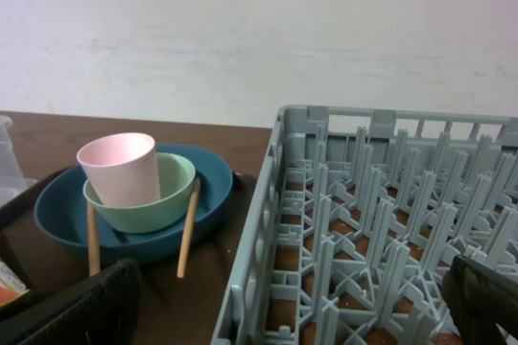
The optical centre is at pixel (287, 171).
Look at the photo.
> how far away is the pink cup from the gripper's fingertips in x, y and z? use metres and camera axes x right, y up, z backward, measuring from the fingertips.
(-0.186, 0.057, -0.252)
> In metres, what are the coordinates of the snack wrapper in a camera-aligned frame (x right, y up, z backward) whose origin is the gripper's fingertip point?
(-0.251, -0.068, -0.179)
